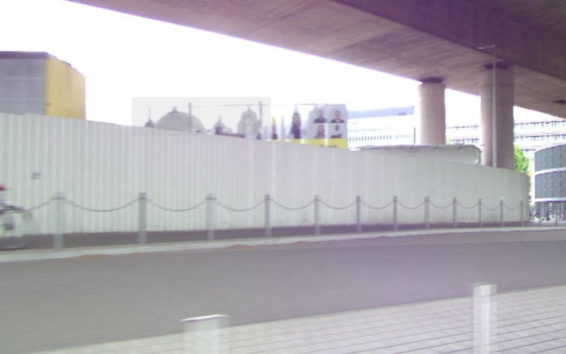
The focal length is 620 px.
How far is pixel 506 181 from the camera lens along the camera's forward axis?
1155 inches

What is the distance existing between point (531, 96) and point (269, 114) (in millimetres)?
28347

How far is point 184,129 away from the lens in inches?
772

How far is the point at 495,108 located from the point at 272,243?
19922 mm

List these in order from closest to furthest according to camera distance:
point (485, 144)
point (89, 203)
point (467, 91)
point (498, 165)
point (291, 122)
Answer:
point (89, 203)
point (291, 122)
point (498, 165)
point (485, 144)
point (467, 91)

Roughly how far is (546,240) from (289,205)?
7514mm

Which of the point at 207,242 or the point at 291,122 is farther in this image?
the point at 291,122

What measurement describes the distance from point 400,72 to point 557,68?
9939 millimetres

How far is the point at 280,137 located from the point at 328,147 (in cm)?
314

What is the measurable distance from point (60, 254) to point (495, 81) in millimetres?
24384

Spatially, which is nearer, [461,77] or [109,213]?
[109,213]

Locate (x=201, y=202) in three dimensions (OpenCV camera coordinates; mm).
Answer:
(-2102, 661, 16717)

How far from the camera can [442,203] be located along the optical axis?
25.2m

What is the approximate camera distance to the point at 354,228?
17.8m

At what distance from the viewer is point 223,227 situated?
17343mm

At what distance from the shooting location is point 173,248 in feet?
38.3

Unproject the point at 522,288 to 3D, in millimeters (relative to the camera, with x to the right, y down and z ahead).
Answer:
(3361, 1503, 8418)

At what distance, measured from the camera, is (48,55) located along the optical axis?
54.3 ft

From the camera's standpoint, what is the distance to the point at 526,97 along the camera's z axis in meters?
45.2

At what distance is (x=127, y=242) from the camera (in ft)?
41.2

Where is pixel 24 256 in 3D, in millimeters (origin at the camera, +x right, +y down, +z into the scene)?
(-3904, 1182, 9918)

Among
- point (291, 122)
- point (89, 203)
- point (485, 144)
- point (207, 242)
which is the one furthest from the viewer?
point (485, 144)

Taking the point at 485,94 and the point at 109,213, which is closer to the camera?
the point at 109,213
